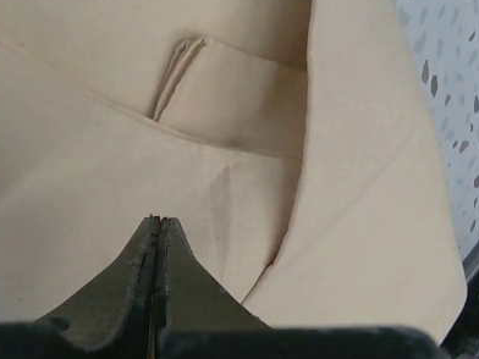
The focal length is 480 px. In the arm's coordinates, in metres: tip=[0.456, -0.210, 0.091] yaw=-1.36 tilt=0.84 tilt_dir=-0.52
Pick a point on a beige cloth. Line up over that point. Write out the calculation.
Beige cloth: at (78, 42)
Going straight down, the gripper lands at: (74, 171)
Error right in the picture ≈ 0.010 m
Error up in the picture ≈ 0.052 m
Picture right, in the arm's axes = (cos(yaw), sin(yaw)) = (cos(-1.36), sin(-1.36)) = (0.209, -0.978)
Picture up, in the arm's axes = (-sin(yaw), cos(yaw)) = (0.978, 0.209)
Move = error right * picture right + error up * picture up = 0.010 * (0.209, -0.978) + 0.052 * (0.978, 0.209) = (0.053, 0.001) m
Goal = tip + move = (0.456, -0.210) + (0.053, 0.001) = (0.509, -0.209) m
Length of the move = sqrt(0.053^2 + 0.001^2) = 0.053 m
Lined up to begin with (within 0.02 m)? 0.053 >= 0.02, so no
